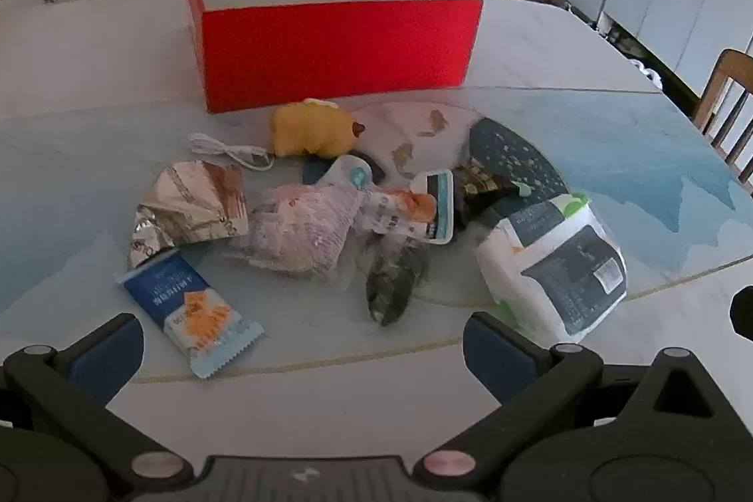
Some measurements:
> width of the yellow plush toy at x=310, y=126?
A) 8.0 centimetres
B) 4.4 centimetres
B) 4.4 centimetres
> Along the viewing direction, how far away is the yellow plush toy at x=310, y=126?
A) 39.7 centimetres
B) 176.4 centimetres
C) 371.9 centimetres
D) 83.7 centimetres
A) 39.7 centimetres
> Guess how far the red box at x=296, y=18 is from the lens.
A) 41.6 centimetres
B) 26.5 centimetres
A) 41.6 centimetres
